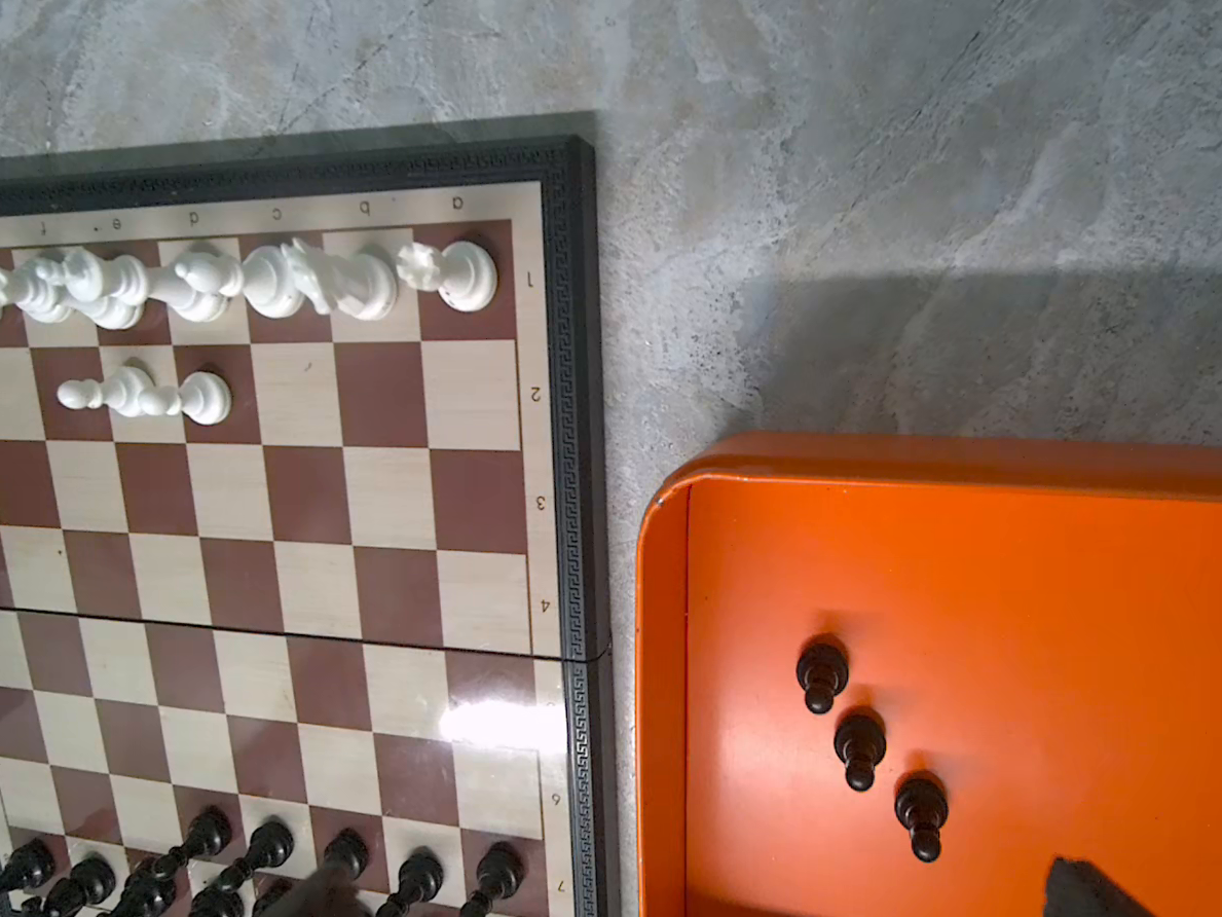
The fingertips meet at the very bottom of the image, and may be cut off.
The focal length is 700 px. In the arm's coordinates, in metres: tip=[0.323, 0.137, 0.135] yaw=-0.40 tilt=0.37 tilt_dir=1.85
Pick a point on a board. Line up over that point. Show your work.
Board: at (283, 612)
Spot straight below the gripper: (784, 604)
Error right in the picture ≈ -0.173 m
Error up in the picture ≈ -0.011 m
Picture right, in the arm's axes = (cos(yaw), sin(yaw)) = (cos(-0.40), sin(-0.40)) = (0.921, -0.389)
Picture up, in the arm's axes = (-sin(yaw), cos(yaw)) = (0.389, 0.921)
Move = error right × picture right + error up × picture up = -0.173 × (0.921, -0.389) + (-0.011) × (0.389, 0.921) = (-0.164, 0.057) m
Target = tip + move = (0.323, 0.137) + (-0.164, 0.057) = (0.159, 0.194) m
Length of the move = √((-0.164)² + 0.057²) = 0.174 m
Lined up already (within 0.02 m)? 0.174 ≥ 0.02, so no
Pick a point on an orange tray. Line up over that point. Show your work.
Orange tray: at (1221, 672)
Spot straight below the gripper: (784, 604)
Error right in the picture ≈ 0.119 m
Error up in the picture ≈ -0.010 m
Picture right, in the arm's axes = (cos(yaw), sin(yaw)) = (cos(-0.40), sin(-0.40)) = (0.921, -0.389)
Picture up, in the arm's axes = (-sin(yaw), cos(yaw)) = (0.389, 0.921)
Move = error right × picture right + error up × picture up = 0.119 × (0.921, -0.389) + (-0.010) × (0.389, 0.921) = (0.106, -0.056) m
Target = tip + move = (0.323, 0.137) + (0.106, -0.056) = (0.429, 0.081) m
Length of the move = √(0.106² + (-0.056)²) = 0.120 m
Lined up already (within 0.02 m)? 0.120 ≥ 0.02, so no
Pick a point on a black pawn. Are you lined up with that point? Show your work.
Black pawn: at (29, 865)
Spot straight below the gripper: (784, 604)
Error right in the picture ≈ -0.309 m
Error up in the picture ≈ -0.123 m
Picture right, in the arm's axes = (cos(yaw), sin(yaw)) = (cos(-0.40), sin(-0.40)) = (0.921, -0.389)
Picture up, in the arm's axes = (-sin(yaw), cos(yaw)) = (0.389, 0.921)
Move = error right × picture right + error up × picture up = -0.309 × (0.921, -0.389) + (-0.123) × (0.389, 0.921) = (-0.332, 0.007) m
Target = tip + move = (0.323, 0.137) + (-0.332, 0.007) = (-0.009, 0.144) m
Length of the move = √((-0.332)² + 0.007²) = 0.332 m
Lined up (within 0.02 m)? 0.332 ≥ 0.02, so no
